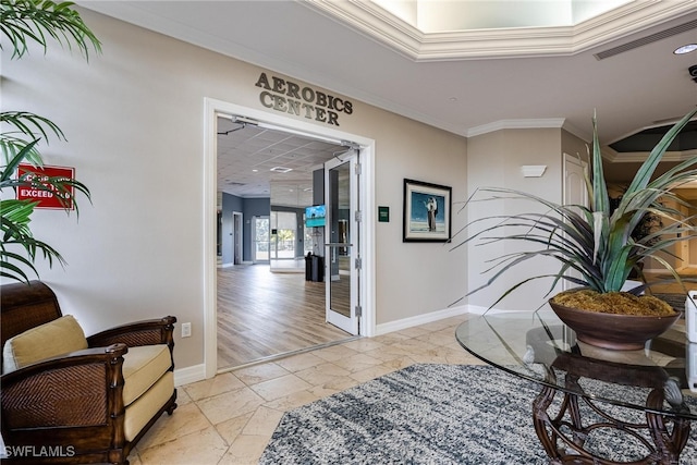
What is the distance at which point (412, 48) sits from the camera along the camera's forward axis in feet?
10.0

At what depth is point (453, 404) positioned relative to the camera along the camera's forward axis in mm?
2346

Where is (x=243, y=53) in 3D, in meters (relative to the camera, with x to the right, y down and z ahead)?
(-0.92, -1.56, 2.98)

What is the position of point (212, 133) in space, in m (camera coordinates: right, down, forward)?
(-1.14, -0.83, 2.87)

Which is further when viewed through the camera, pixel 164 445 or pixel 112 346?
pixel 164 445

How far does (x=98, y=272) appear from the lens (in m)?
2.36

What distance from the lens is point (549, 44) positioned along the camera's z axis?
298cm

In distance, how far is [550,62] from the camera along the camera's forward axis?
10.5 ft

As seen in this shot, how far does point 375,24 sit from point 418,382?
2917mm

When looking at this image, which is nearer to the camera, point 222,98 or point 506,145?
point 222,98

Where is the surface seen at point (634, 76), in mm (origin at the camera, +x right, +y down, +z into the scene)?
(2912, -1586, 3469)

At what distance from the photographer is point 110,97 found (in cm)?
243

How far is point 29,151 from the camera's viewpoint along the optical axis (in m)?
1.58

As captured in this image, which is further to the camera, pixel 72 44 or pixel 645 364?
pixel 72 44

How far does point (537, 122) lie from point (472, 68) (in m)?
1.98

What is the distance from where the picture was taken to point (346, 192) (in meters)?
4.46

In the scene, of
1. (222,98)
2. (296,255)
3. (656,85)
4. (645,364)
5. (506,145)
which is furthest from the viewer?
(296,255)

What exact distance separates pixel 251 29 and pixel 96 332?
8.26ft

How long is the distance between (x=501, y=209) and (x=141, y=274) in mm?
4422

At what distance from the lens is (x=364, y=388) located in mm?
2621

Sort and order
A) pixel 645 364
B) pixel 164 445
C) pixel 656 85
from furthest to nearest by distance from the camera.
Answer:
pixel 656 85 > pixel 164 445 > pixel 645 364

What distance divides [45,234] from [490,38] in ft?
12.2

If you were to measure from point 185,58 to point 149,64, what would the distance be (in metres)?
0.29
